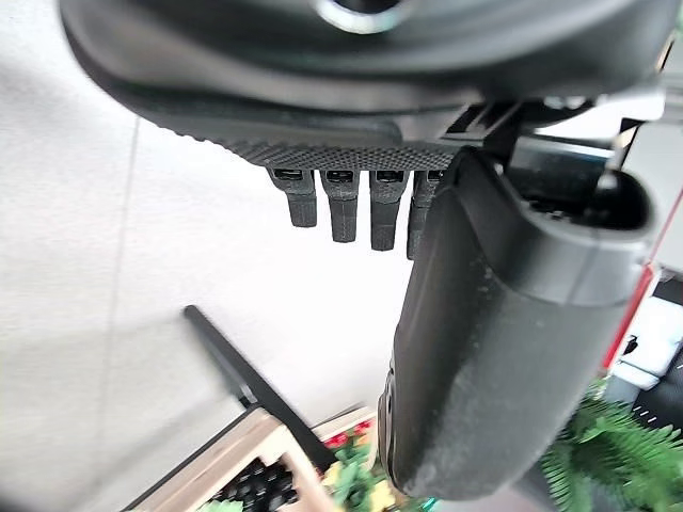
[INFO] pixel (147, 354) distance from lens (millimeters): 683
[INFO] distance from camera to pixel (335, 235) (millimeters): 193
[INFO] closer one (pixel (407, 146), pixel (160, 210)): pixel (407, 146)
[INFO] d(pixel (493, 192), pixel (407, 146)) (millimeters): 24
[INFO] pixel (147, 354) to pixel (335, 235) dist (millimeters): 686
[INFO] greater camera distance (pixel (189, 390), pixel (138, 322)): pixel (189, 390)
[INFO] pixel (493, 192) depth (millimeters): 52
